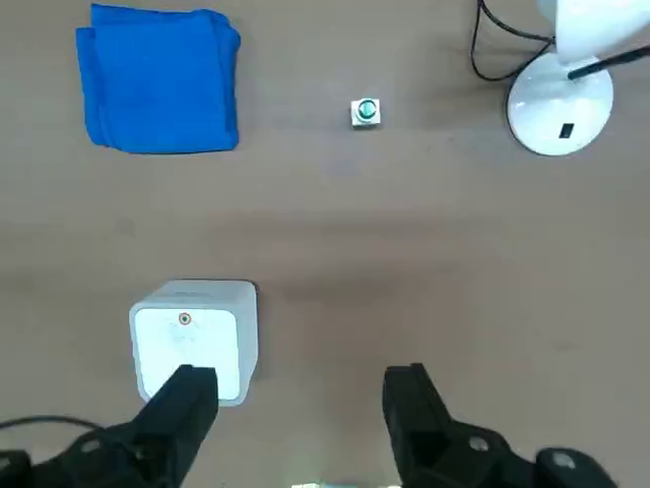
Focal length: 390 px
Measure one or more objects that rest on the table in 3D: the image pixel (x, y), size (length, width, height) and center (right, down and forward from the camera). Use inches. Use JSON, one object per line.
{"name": "small white button cube", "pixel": [365, 112], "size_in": [1.5, 1.2, 2.9], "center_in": [2.1, -6.7, 20.5]}
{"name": "white plastic box", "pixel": [195, 322], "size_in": [5.8, 5.6, 5.0], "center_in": [-6.9, 5.2, 22.5]}
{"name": "folded blue cloth", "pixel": [152, 81], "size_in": [8.4, 7.3, 1.2], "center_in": [-9.0, -8.7, 21.3]}

